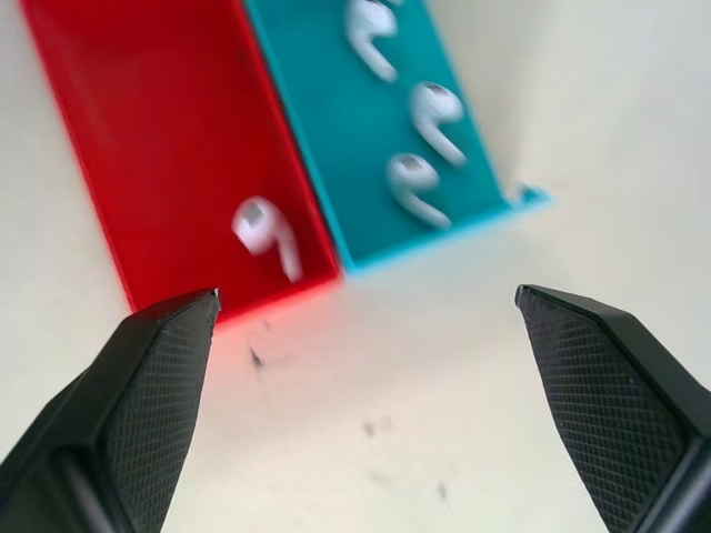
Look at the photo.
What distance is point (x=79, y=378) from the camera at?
6.5 cm.
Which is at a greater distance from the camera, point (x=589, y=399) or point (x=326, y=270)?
Point (x=326, y=270).
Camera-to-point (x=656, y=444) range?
6.0 cm.
